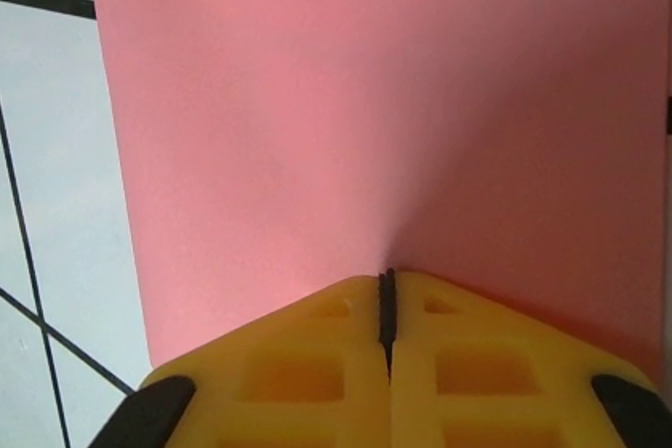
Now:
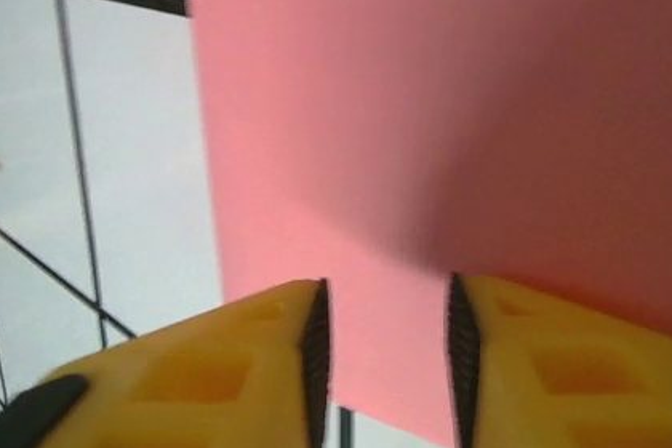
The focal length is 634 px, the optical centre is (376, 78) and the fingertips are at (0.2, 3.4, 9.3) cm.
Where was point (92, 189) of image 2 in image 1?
[24, 203]
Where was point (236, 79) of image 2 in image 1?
[144, 82]
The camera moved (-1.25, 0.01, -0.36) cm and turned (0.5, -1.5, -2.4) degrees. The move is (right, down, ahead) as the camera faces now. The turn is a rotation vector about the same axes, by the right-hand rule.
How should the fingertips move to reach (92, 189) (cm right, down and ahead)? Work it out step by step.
In image 1: (24, 203)
Lens distortion: small
With the camera's turn undone = (24, 203) rotated by (-0.5, 1.5, 2.4) degrees = (40, 193)
Disparity in x = 40 - 92 = -52 px
Pixels from centre = 40 - 376 = -336 px
Depth = (focal length * move right - pixels from centre * move ahead) / disparity = (634 * (-1.25) - (-336) * (-0.36)) / (-52) = (-792.5 - 120.96) / (-52) = -913.46 / (-52) = 17.6 cm
Right of the camera = (x - centre x) * depth / focal length = (92 - 376) * 17.6 / 634 = -7.9 cm
Down from the camera = (y - centre y) * depth / focal length = (189 - 78) * 17.6 / 634 = 3.1 cm
From the fingertips = (right, down, depth) - fingertips = (-7.9, 3.1, 17.6) - (0.2, 3.4, 9.3) = (-8.1, -0.3, 8.3) cm
Between the fingers? no
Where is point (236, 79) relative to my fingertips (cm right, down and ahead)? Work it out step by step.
In image 1: (144, 82)
Lens distortion: small
With the camera's turn undone = (144, 82) rotated by (-0.5, 1.5, 2.4) degrees = (163, 78)
Disparity in x = 163 - 236 = -73 px
Pixels from centre = 163 - 376 = -213 px
Depth = (focal length * move right - pixels from centre * move ahead) / disparity = (634 * (-1.25) - (-213) * (-0.36)) / (-73) = (-792.5 - 76.68) / (-73) = -869.18 / (-73) = 11.9 cm
Right of the camera = (x - centre x) * depth / focal length = (236 - 376) * 11.9 / 634 = -2.6 cm
Down from the camera = (y - centre y) * depth / focal length = (79 - 78) * 11.9 / 634 = 0.0 cm
From the fingertips = (right, down, depth) - fingertips = (-2.6, 0.0, 11.9) - (0.2, 3.4, 9.3) = (-2.8, -3.4, 2.6) cm
Between the fingers? no
